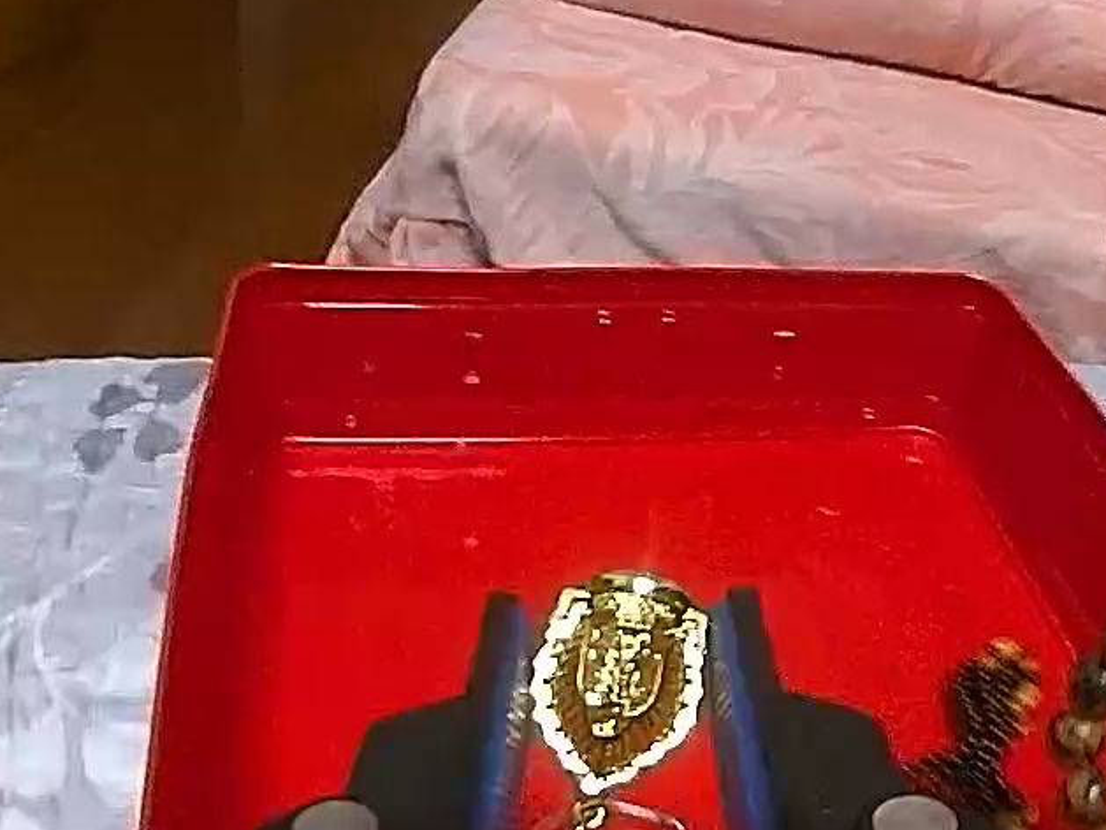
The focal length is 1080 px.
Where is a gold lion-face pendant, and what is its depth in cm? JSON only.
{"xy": [623, 640], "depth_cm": 11.8}
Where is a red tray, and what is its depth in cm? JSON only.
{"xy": [878, 451], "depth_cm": 37.5}
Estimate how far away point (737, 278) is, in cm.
33.6
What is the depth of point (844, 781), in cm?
8.6
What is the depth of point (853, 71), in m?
0.868
